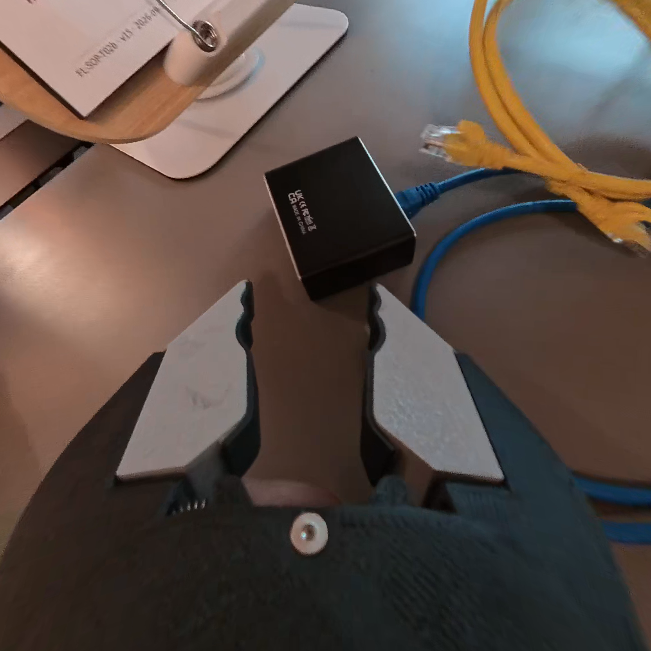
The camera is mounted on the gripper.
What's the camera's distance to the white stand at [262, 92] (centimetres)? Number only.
25.6
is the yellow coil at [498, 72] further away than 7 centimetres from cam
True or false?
true
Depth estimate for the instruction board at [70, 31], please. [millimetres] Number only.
116
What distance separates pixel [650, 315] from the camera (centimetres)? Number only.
15.4
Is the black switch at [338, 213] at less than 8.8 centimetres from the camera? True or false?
false
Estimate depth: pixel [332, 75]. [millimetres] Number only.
256
